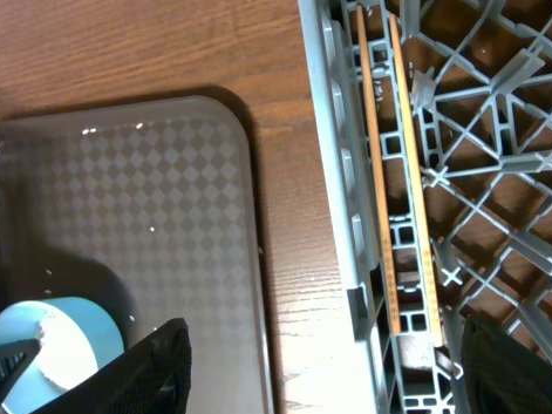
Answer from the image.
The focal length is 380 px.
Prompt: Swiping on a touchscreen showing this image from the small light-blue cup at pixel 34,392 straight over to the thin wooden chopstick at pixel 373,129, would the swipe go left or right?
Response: right

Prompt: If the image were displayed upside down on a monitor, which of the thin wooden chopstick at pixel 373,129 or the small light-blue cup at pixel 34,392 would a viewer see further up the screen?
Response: the small light-blue cup

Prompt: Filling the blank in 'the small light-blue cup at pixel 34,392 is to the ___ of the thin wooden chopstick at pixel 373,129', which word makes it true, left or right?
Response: left

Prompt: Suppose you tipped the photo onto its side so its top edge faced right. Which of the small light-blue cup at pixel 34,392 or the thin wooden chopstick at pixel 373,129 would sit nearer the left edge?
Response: the small light-blue cup

